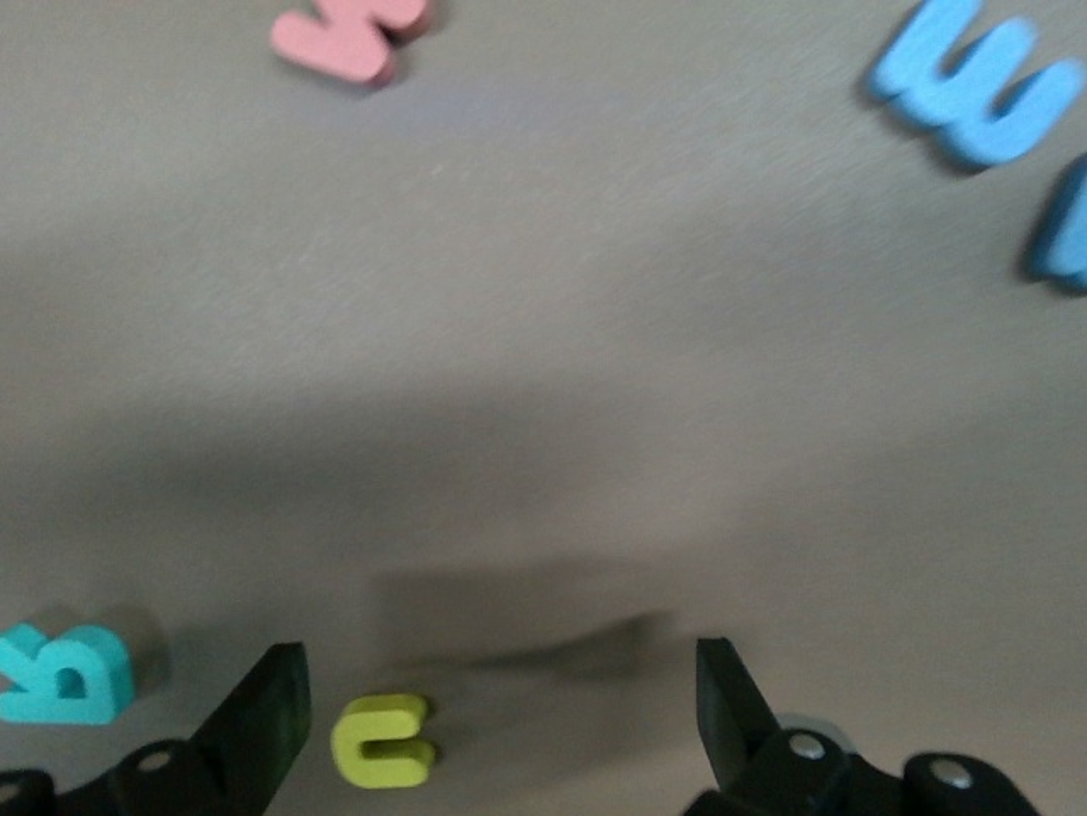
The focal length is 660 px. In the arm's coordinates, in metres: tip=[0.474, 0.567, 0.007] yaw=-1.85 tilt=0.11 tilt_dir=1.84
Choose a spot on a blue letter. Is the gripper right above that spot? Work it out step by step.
Blue letter: at (982, 135)
Where the gripper would land: (509, 631)
Gap right in the image ~ 0.105 m
Gap up in the image ~ 0.120 m
Image right, in the arm's axes = (cos(yaw), sin(yaw)) = (cos(-1.85), sin(-1.85)) = (-0.276, -0.961)
Image up, in the arm's axes = (-sin(yaw), cos(yaw)) = (0.961, -0.276)
Move = gap right * image right + gap up * image up = 0.105 * (-0.276, -0.961) + 0.120 * (0.961, -0.276) = (0.086, -0.134) m
New position = tip + move = (0.474, 0.567) + (0.086, -0.134) = (0.560, 0.433) m
Length of the move = sqrt(0.086**2 + (-0.134)**2) = 0.159 m
Lined up (within 0.02 m)? 0.159 >= 0.02, so no
